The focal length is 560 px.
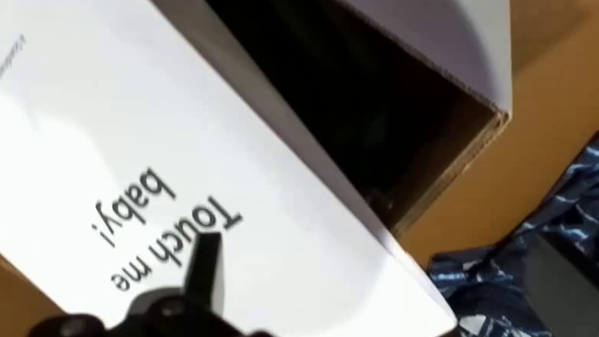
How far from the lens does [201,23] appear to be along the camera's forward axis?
281mm

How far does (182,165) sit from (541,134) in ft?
1.467

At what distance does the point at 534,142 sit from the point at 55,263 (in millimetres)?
490

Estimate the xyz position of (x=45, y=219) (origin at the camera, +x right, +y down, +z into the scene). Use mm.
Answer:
(-165, 33, 356)

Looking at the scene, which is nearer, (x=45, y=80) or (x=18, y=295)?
(x=45, y=80)

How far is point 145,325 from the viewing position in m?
0.110

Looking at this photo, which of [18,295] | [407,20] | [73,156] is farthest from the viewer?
[18,295]

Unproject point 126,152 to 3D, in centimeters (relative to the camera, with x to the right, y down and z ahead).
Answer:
(-9.6, -0.9, 30.8)

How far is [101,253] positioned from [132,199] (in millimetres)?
56

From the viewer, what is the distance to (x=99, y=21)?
0.899 feet

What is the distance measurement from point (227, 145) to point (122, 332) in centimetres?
17.8

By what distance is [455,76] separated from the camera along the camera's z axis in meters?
0.243

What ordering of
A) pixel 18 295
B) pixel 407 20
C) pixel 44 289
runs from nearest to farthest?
pixel 407 20, pixel 44 289, pixel 18 295

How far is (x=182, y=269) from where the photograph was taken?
0.339 metres

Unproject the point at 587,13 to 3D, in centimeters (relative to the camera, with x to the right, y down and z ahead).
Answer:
(27.2, -14.6, 55.5)

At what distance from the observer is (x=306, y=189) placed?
28.3 centimetres

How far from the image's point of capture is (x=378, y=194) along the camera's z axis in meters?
0.346

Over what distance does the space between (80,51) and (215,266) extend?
19.4 centimetres

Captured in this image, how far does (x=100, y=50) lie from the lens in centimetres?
28.2

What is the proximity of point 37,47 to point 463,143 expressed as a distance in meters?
0.222

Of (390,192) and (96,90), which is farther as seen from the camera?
(390,192)

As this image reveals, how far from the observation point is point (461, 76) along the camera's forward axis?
24.8 centimetres
